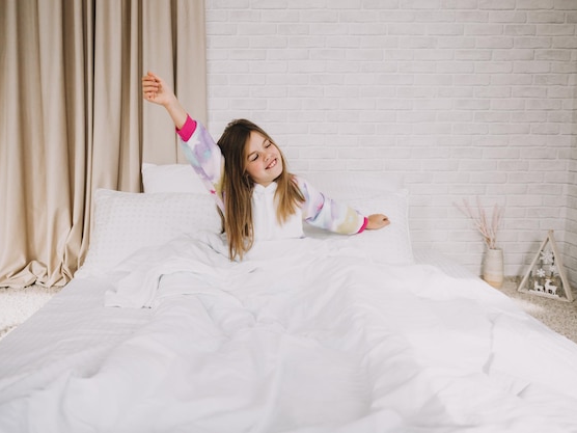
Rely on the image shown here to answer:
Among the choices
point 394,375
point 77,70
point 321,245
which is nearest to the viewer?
point 394,375

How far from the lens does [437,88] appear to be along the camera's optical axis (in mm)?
2873

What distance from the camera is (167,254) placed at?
5.50 feet

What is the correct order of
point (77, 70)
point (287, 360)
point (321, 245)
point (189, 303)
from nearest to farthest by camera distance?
1. point (287, 360)
2. point (189, 303)
3. point (321, 245)
4. point (77, 70)

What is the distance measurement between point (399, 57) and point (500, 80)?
57 cm

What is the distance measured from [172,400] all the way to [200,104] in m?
2.07

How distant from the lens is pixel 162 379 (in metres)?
0.94

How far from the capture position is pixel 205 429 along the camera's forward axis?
0.84 m

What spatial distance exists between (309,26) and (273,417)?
234cm

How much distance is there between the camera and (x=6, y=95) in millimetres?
2752

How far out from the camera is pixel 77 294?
5.71 ft

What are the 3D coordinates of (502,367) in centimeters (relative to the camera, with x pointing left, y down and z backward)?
(-43, 30, -108)

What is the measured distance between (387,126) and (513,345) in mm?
1863

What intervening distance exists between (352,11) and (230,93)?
0.78 metres

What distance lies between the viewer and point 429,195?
295 centimetres

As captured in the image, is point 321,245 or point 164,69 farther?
point 164,69

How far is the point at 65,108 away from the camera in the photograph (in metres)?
2.77

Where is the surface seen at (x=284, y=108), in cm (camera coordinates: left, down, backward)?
(2, -58, -284)

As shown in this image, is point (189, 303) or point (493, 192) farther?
point (493, 192)

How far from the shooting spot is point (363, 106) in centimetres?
287

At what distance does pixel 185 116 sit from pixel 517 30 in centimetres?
204

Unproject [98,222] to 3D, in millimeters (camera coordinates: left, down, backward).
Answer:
(777, 25, -2124)

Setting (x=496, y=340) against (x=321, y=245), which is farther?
(x=321, y=245)
